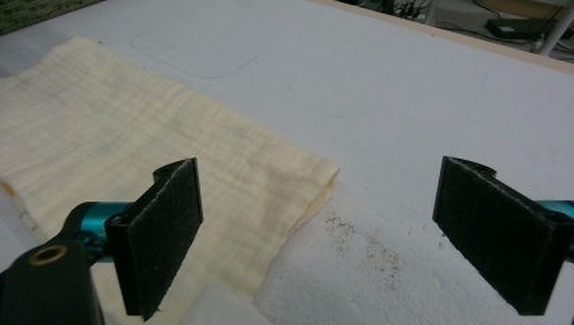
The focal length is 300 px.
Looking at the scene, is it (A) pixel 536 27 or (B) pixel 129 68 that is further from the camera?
(A) pixel 536 27

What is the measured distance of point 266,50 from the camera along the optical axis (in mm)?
317

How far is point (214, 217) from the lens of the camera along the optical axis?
0.590 feet

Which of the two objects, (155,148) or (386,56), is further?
(386,56)

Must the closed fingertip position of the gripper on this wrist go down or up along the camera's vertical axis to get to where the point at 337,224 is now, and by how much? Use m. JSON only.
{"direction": "down", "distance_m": 0.031}

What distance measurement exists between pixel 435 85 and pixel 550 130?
0.313 feet

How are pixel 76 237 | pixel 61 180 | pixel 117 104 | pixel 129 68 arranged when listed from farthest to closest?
pixel 129 68
pixel 117 104
pixel 61 180
pixel 76 237

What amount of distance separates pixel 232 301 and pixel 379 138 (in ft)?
0.507

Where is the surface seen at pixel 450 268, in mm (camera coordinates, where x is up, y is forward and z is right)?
(-58, 160, 89)

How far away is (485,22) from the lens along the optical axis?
6.194 feet

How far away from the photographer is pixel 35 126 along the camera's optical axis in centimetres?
23.3

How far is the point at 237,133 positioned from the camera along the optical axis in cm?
22.9

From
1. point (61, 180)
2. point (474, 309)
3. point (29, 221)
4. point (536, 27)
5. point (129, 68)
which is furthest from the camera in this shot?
point (536, 27)

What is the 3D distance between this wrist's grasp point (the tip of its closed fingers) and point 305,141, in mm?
114

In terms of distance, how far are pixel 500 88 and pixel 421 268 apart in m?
0.213

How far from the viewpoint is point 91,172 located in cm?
20.2

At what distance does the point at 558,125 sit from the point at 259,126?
0.245 metres

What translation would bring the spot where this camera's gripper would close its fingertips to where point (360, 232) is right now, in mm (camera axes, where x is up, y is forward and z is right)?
(-35, 62, 35)

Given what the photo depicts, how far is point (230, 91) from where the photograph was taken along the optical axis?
0.267 meters

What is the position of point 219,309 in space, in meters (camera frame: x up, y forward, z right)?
(-0.073, 0.145, -0.033)

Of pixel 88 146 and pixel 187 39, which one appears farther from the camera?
pixel 187 39

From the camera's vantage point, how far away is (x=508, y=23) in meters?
1.792

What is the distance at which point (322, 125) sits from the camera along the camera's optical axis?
0.237m

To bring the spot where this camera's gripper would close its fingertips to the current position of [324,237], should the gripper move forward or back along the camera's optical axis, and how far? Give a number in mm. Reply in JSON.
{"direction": "forward", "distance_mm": 59}

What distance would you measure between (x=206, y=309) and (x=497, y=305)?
146 mm

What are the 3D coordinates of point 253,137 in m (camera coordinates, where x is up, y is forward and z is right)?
(0.019, 0.226, -0.025)

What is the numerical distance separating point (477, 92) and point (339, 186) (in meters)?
0.177
